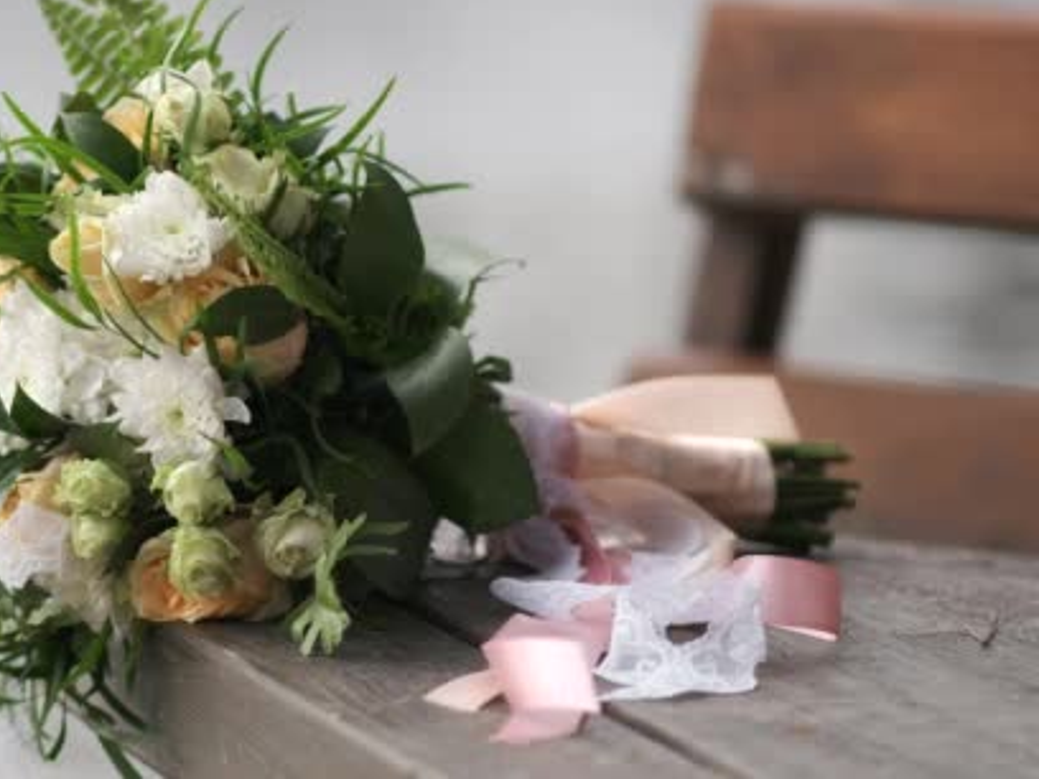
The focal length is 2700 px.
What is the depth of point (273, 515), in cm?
108.4
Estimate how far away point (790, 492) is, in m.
1.324
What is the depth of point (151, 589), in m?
1.091
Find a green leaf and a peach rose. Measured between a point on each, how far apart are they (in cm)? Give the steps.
Green leaf: at (380, 502), depth ≈ 110.5 cm
Peach rose: at (227, 604), depth ≈ 109.4 cm
Gap in the image plane ≈ 7.4 cm
Depth gap = 110.5 − 109.4 = 1.1 cm
Total distance = √(gap in the image plane² + depth gap²) = √(7.4² + 1.1²) = 7.5 cm
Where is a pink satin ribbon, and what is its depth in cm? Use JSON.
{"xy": [579, 647], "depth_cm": 104.8}
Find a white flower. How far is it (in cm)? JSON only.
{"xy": [174, 406], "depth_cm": 107.4}
